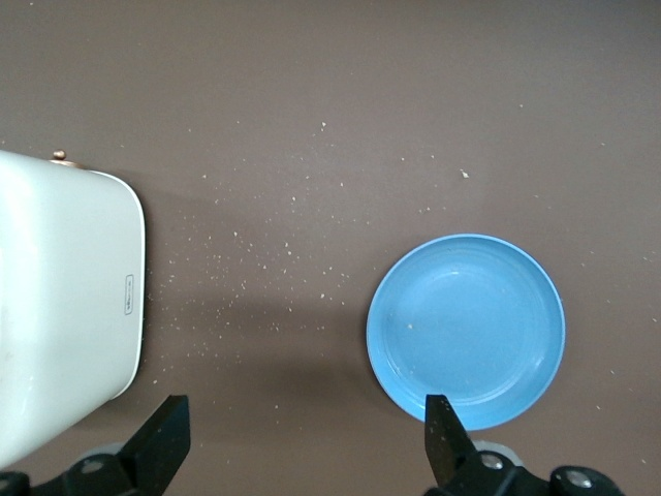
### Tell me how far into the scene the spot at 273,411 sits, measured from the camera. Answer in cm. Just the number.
42.4

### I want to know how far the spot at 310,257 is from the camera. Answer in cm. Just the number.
41.7

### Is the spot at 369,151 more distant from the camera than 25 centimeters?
yes

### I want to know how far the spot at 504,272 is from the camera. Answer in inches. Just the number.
16.0

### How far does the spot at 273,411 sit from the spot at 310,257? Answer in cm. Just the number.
16.9

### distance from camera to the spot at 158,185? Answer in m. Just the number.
0.411

